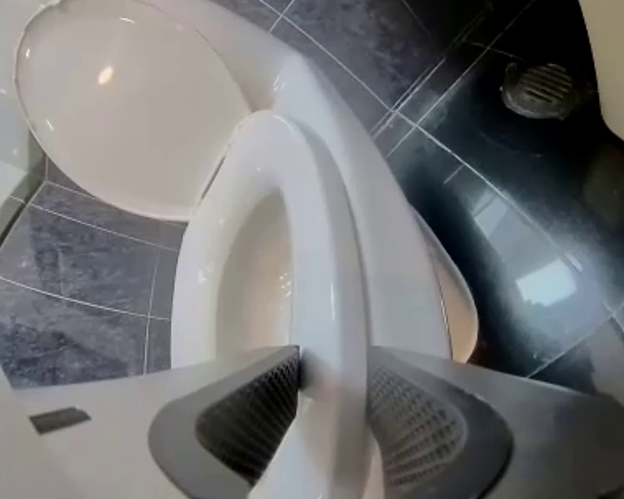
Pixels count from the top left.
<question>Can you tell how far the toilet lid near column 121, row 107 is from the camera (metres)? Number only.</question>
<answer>0.303</answer>
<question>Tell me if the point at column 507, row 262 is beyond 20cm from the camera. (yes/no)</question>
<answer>yes</answer>
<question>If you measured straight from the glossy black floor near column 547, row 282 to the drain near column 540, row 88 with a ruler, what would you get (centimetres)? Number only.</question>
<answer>39.5</answer>
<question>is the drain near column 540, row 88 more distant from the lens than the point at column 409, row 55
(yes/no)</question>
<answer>no</answer>
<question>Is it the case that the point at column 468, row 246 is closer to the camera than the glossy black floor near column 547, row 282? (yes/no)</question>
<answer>no</answer>
